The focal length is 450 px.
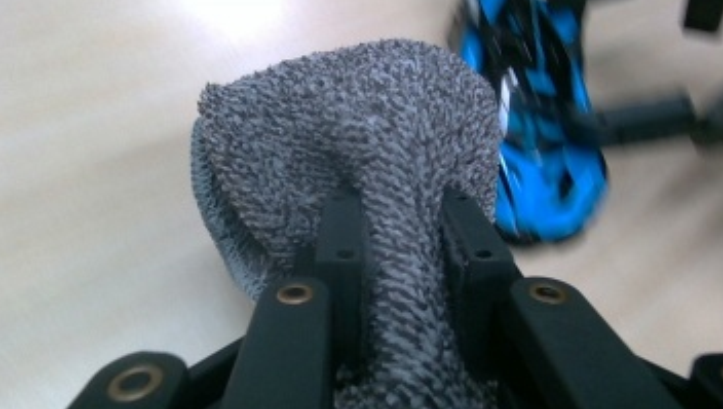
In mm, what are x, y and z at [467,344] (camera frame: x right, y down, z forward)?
(17, 23, 74)

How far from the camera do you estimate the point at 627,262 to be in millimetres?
193

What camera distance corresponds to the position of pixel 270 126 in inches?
3.60

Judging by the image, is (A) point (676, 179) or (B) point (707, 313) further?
(A) point (676, 179)

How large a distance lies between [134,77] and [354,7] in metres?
0.12

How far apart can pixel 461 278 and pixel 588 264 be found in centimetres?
14.2

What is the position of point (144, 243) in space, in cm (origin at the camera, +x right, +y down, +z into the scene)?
(-8.0, 1.4, 16.2)

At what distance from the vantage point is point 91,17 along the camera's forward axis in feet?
0.69

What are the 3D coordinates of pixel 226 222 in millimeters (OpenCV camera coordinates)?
(-30, 4, 100)

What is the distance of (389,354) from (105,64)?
195mm

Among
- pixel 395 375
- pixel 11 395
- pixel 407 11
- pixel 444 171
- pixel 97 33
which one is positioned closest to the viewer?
pixel 395 375

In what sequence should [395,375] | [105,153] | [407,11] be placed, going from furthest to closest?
[407,11]
[105,153]
[395,375]

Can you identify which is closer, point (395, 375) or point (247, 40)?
point (395, 375)

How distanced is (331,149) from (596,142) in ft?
0.45

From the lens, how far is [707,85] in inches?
10.31

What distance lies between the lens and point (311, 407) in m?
0.05

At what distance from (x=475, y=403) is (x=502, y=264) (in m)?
0.02

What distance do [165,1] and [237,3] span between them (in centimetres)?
3.6

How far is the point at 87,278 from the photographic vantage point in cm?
15.3

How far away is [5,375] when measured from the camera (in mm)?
136

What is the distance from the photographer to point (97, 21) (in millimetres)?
209

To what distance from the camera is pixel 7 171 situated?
0.546ft

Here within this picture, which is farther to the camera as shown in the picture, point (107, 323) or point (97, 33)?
point (97, 33)
